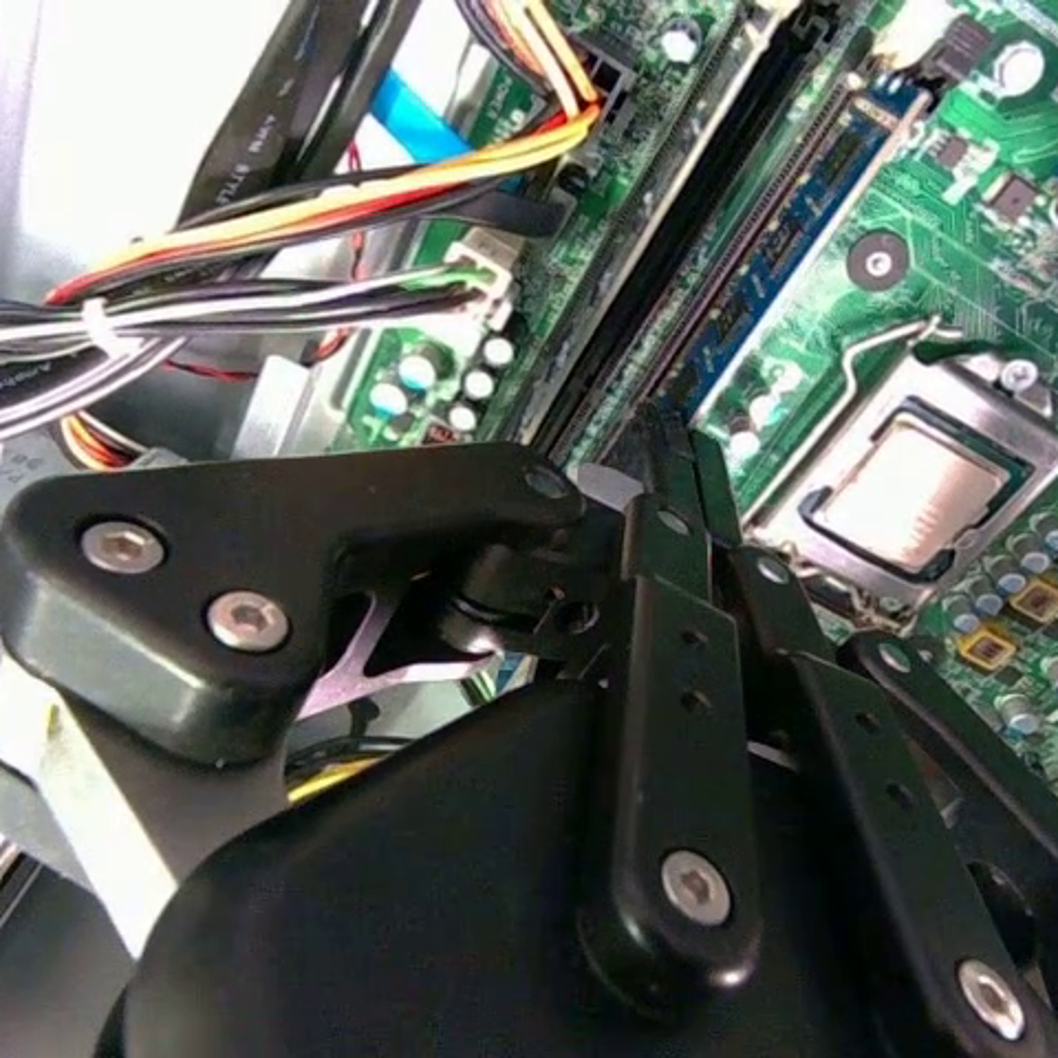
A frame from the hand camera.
> How much is the width of the processor socket located at x=902, y=486?
a: 0.056 metres b: 0.113 metres
a
> What's the depth of the processor socket located at x=902, y=486 in this frame?
a: 0.521 metres b: 0.316 metres c: 0.192 metres
c
